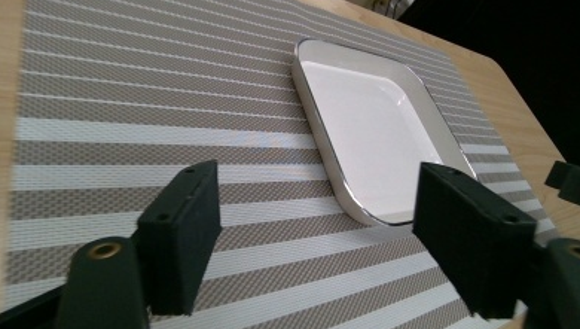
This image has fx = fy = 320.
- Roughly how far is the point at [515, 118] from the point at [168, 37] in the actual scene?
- 46.6 cm
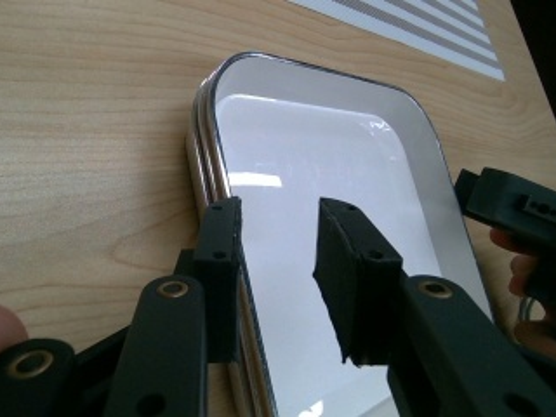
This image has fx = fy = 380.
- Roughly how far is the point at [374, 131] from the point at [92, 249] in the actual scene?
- 16.8 cm
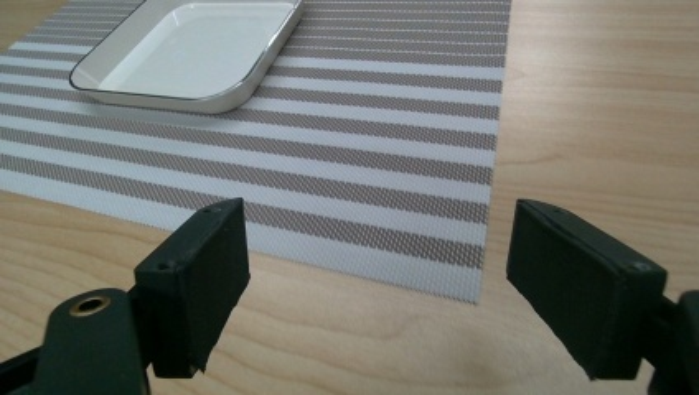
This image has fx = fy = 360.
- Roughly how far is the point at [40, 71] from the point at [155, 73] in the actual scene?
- 12.4 cm
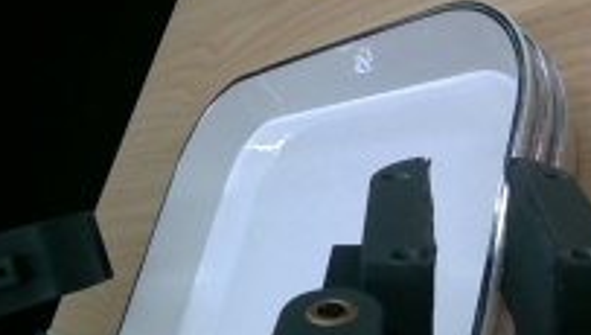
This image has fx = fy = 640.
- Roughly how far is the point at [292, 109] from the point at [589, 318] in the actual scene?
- 16.5 cm
